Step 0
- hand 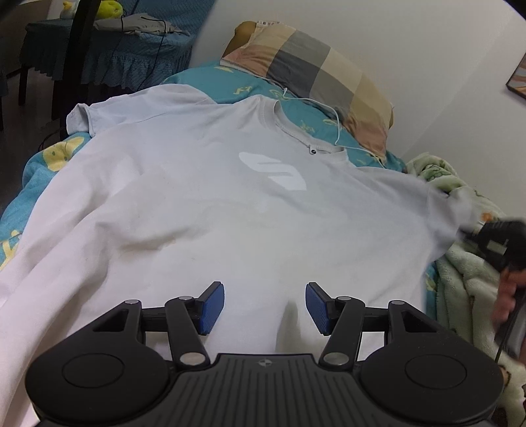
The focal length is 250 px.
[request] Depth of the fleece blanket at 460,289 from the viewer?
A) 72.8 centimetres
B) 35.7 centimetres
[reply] B
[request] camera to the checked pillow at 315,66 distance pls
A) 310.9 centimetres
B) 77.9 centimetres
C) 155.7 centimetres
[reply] B
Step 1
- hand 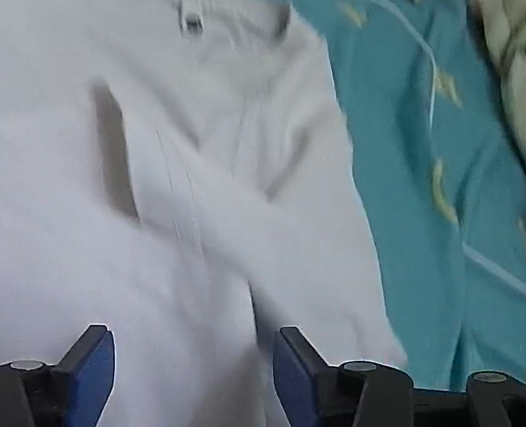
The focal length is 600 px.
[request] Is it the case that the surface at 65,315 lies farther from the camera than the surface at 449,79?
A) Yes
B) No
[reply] B
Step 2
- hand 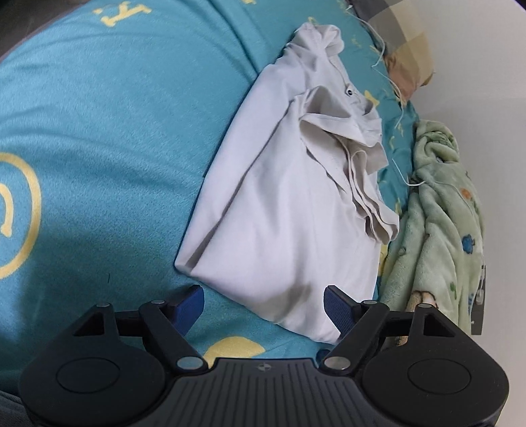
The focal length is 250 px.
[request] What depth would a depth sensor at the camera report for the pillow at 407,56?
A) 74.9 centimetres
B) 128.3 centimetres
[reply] A
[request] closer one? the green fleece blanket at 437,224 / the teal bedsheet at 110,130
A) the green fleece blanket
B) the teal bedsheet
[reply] B
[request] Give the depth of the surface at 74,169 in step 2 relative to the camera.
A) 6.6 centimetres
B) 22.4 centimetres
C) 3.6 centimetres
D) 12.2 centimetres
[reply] D
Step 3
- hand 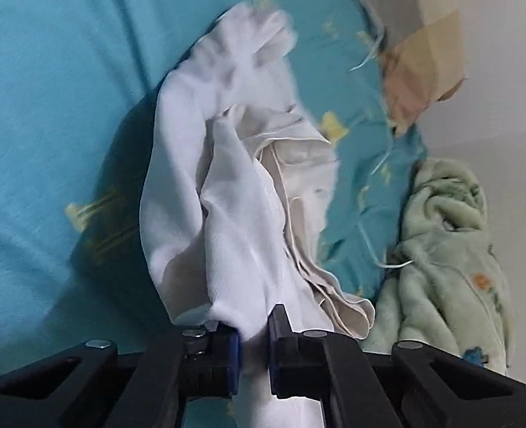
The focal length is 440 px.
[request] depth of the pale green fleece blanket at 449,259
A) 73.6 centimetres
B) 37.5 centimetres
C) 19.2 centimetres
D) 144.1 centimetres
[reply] A
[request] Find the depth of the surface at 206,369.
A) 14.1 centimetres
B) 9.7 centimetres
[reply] B
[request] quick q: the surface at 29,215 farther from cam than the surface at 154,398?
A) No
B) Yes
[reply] B
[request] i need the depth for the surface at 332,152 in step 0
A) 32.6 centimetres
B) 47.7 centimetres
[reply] B
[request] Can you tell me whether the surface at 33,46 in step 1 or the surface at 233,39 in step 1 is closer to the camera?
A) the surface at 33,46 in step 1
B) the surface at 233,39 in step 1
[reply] A
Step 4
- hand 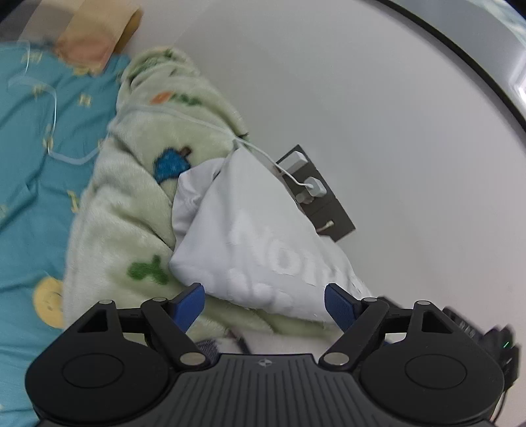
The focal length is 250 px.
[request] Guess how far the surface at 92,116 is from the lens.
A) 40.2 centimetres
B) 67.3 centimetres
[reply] A
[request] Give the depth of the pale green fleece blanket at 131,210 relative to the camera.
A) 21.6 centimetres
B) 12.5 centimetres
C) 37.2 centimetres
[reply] A
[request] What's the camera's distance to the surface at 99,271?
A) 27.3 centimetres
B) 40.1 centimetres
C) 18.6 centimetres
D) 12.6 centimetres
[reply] C
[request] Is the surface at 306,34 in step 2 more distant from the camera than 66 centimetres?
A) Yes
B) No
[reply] B
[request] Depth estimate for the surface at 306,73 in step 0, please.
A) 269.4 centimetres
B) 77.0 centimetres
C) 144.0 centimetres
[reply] B
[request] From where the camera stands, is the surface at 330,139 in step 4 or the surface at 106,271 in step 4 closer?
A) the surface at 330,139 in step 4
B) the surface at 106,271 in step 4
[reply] B
